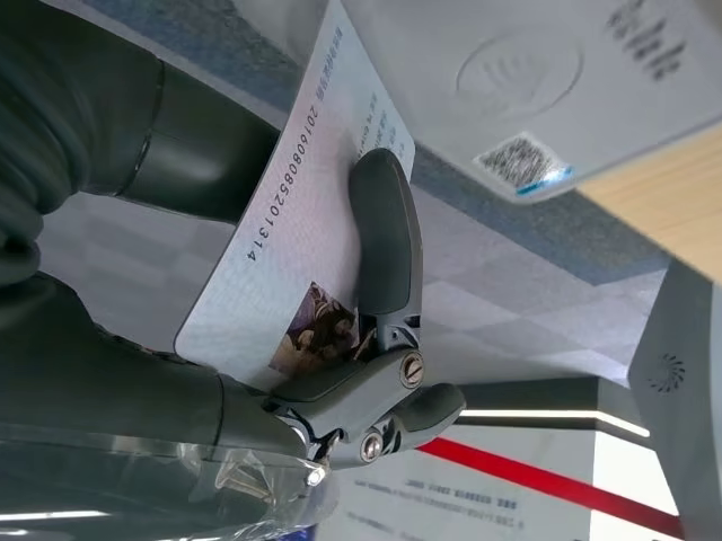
Checking: how far is the card reader at (566,79) from my camera right now? (in feet) Tell me briefly.
Answer:
It's about 0.4 feet away.
Find the depth of the point at (656,116). (in feet) Tell me briefly.
Answer:
That's 0.4 feet.
Estimate how far from the lens the point at (590,232) is. (in feet) Tell me briefly.
Answer:
It's about 5.2 feet away.
What is the distance between the camera and the point at (615,355)? (in feet) Tell me briefly.
Answer:
8.5 feet.
What's the length of the vector from the point at (660,419) to the point at (656,116)? (in feet) Tell me briefly.
Answer:
Approximately 3.9 feet.
camera to the point at (721,503) distance pls
(in feet) Tell me briefly.
Answer:
Roughly 3.0 feet from the viewpoint.
Tell me the distance from the viewpoint to the point at (524,441). (in feet) Tell me briefly.
Answer:
Close to 10.8 feet.
For this photo, is the point at (466,503) or the point at (660,419) closer to the camera? Tell me briefly.
Answer:
The point at (660,419) sits closer.
